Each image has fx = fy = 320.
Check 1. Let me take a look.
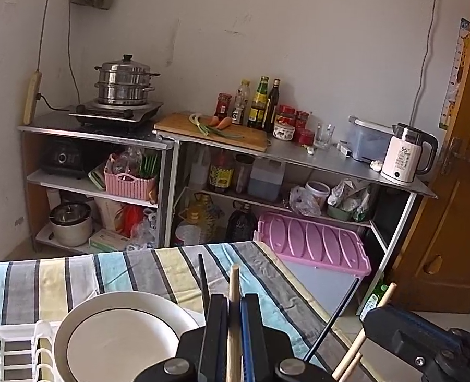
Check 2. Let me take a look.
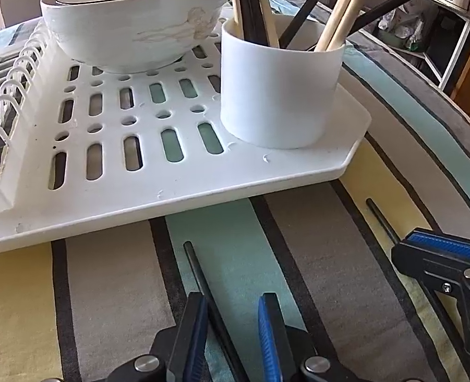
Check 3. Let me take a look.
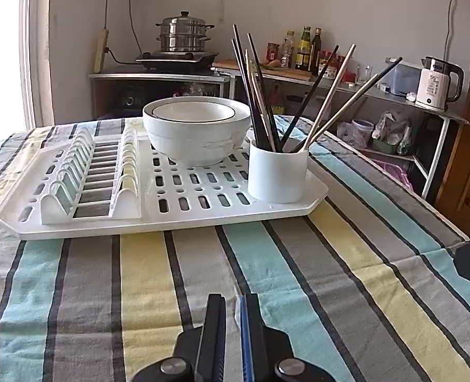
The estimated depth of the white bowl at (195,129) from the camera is 386 millimetres.
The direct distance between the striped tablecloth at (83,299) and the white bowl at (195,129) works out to 238 millimetres.
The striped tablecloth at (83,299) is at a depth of 223 millimetres.
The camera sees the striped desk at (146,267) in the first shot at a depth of 501 millimetres.
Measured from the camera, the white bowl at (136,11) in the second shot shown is 173 millimetres away.
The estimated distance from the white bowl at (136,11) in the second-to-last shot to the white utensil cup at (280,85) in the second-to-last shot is 107 millimetres.
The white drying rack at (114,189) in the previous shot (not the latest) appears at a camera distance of 153 millimetres.
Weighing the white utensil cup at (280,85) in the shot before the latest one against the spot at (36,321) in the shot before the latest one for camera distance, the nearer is the spot at (36,321) in the shot before the latest one.
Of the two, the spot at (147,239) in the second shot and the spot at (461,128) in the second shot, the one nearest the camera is the spot at (147,239) in the second shot.
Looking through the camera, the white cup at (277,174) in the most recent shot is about 346 millimetres away.
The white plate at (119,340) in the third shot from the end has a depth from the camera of 294 millimetres.
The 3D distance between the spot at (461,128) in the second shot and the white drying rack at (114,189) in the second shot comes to 308 millimetres.
